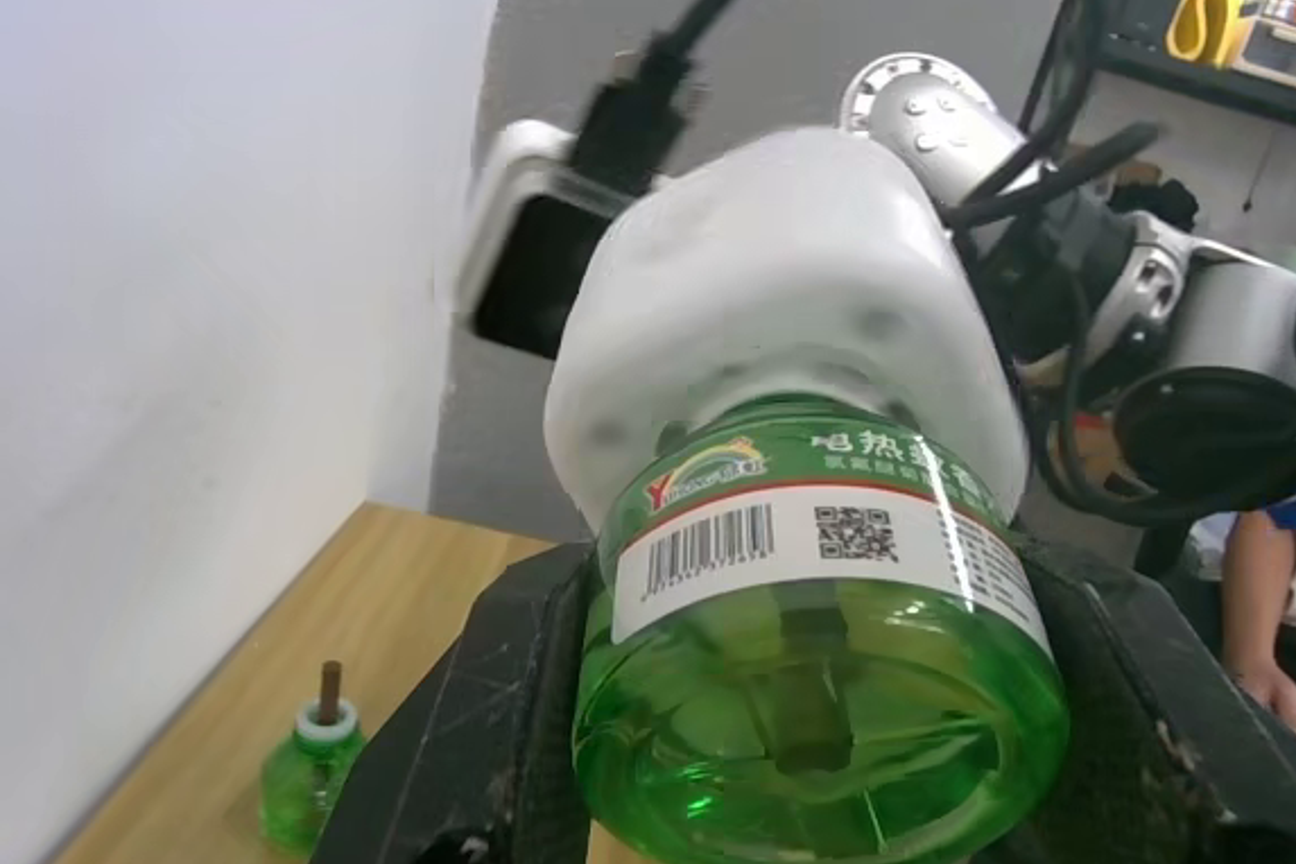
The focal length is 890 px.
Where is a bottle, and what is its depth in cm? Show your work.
Position in the image: (822, 706)
Opposite edges: (586, 641), (1046, 641)
Apparent span = 1046 - 586 = 460 px
Actual span: about 3.6 cm
Distance = focal length * actual span / apparent span = 890 * 3.6 / 460 = 7.0 cm
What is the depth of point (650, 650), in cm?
6.5
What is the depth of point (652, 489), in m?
0.08
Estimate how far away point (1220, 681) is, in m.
0.06
